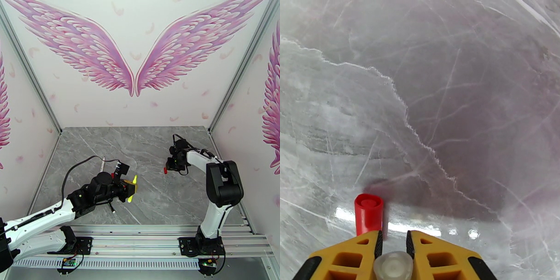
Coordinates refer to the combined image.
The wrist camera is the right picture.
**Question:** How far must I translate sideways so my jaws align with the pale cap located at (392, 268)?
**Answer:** 0.002 metres to the left.

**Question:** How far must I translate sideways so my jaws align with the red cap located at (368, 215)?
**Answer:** 0.015 metres to the left.

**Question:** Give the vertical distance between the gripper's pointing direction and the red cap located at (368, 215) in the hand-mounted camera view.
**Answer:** 0.004 metres up.

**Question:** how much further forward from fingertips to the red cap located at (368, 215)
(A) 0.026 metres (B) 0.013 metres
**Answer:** B

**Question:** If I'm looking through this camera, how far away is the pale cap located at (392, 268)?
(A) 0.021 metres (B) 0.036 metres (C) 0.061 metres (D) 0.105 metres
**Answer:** C

